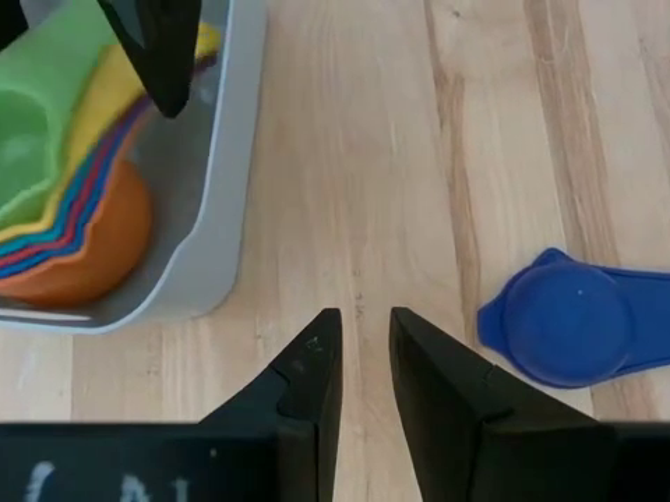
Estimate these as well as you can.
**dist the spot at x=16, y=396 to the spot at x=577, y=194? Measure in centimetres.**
The actual distance between the spot at x=16, y=396 and the spot at x=577, y=194 is close to 27.9 centimetres.

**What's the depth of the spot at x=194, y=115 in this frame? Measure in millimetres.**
In camera coordinates, the spot at x=194, y=115 has a depth of 229 millimetres.

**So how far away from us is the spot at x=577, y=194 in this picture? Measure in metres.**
Seen from the camera, the spot at x=577, y=194 lies at a depth of 0.199 metres.

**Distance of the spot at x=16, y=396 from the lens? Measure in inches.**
The spot at x=16, y=396 is at a depth of 8.4 inches.

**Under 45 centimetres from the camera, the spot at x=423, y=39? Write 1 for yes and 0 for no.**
1

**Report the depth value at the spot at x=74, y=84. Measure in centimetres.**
The spot at x=74, y=84 has a depth from the camera of 15.8 centimetres.

